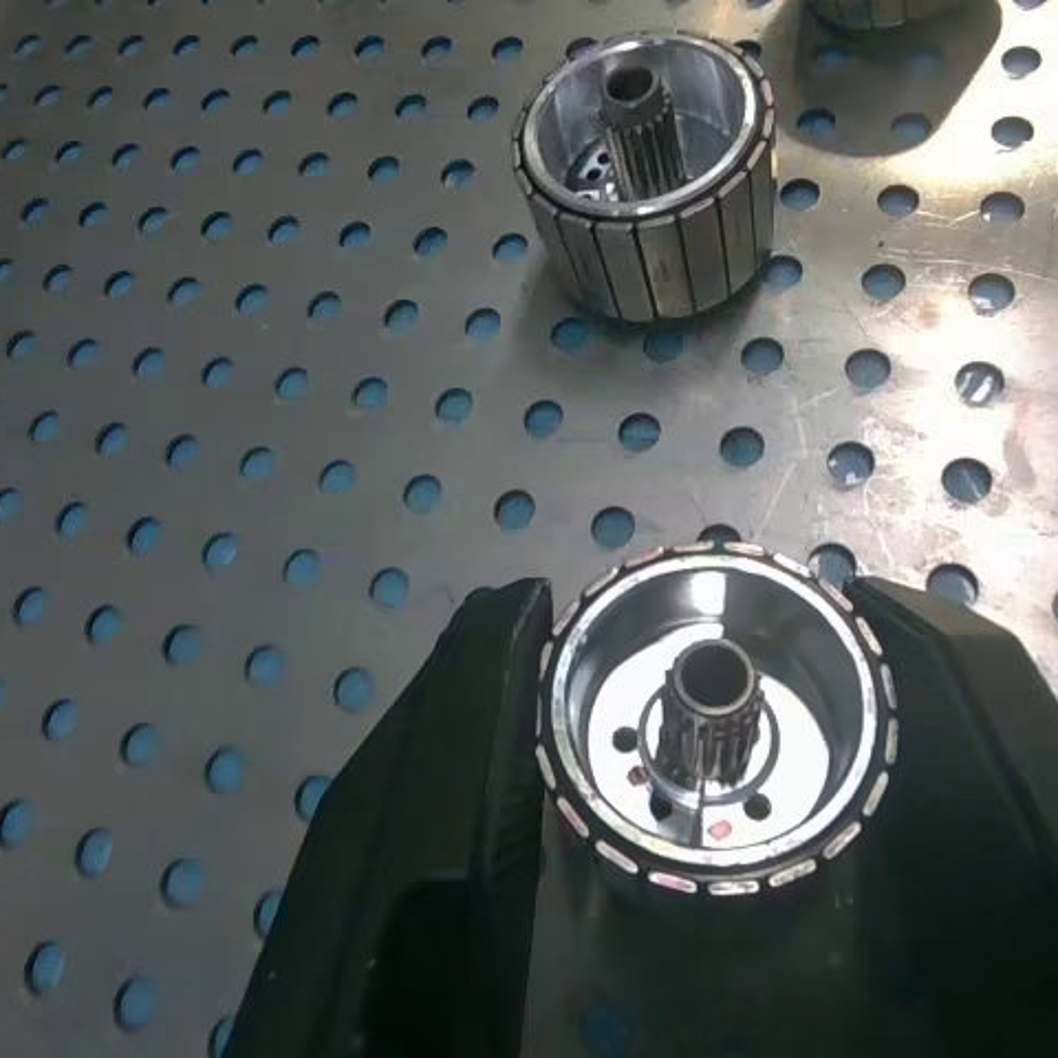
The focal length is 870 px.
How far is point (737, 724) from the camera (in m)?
0.087
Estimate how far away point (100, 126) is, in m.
0.182
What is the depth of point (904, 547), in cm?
11.3
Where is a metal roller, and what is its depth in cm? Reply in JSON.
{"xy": [642, 142], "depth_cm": 11.7}
